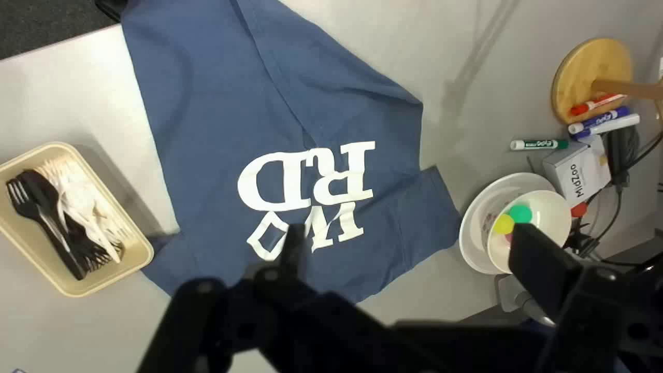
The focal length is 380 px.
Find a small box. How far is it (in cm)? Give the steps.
Location: (576, 167)
Edges: (554, 185), (604, 152)
Span in the image = sqrt((604 - 554)**2 + (185 - 152)**2) = 60 px
True span ~ 12.1 cm
Depth = focal length * true span / span in the image = 380 * 12.1 / 60 = 76.6 cm
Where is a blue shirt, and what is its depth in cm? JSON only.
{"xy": [286, 128], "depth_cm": 61.1}
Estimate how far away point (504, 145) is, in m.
0.731
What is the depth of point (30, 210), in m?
0.556
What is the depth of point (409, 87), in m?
0.641
